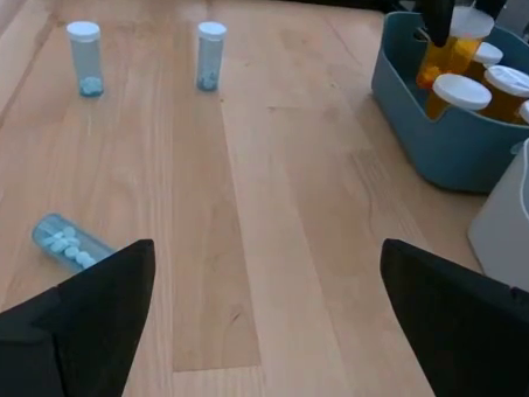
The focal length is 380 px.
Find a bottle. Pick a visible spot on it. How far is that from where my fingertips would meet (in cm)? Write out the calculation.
Where the fingertips would meet: pixel (267, 253), depth ≈ 10.9 cm
Bottle: pixel (84, 34), depth ≈ 31.3 cm
Forward = object depth - fingertip depth = 31.3 - 10.9 = 20.4 cm
Right of the fingertips ≈ -13.2 cm
Down from the fingertips ≈ -14.7 cm
Straight-line distance = sqrt(forward^2 + right^2 + down^2) = sqrt(20.4^2 + (-13.2)^2 + (-14.7)^2) = 28.4 cm
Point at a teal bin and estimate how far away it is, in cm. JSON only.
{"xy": [460, 147], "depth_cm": 28.5}
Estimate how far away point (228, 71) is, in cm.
42.2
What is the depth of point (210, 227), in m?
0.27
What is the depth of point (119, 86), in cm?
37.3
